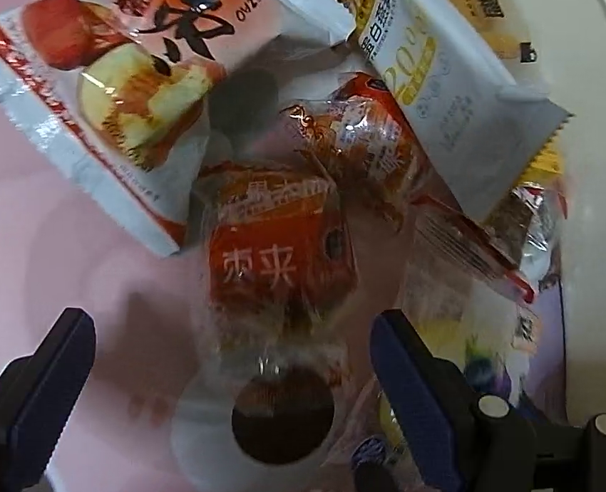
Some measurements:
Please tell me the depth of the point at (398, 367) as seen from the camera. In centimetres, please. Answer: 10.4 centimetres
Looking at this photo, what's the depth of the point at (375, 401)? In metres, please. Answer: 0.176 metres
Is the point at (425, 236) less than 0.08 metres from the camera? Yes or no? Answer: No
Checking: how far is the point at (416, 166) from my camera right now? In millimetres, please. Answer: 157 millimetres
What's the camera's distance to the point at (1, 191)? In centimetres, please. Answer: 12.5 centimetres
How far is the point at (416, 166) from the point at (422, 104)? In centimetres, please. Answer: 2.6 centimetres
